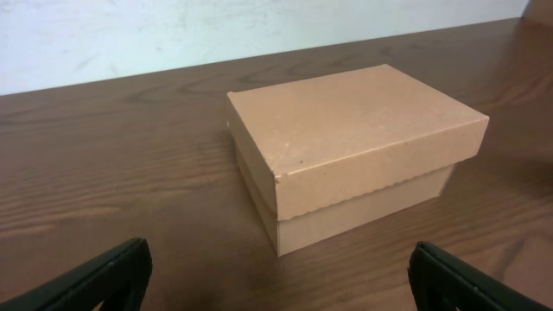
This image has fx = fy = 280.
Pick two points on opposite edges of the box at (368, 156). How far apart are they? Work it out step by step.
True size ≈ 15.9 cm
Edges: (337, 73), (390, 213)
Size in the image = √((390 - 337)² + (213 - 73)²) = 150 px
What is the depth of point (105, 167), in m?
0.349
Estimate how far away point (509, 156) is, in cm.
35.6
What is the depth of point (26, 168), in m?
0.347
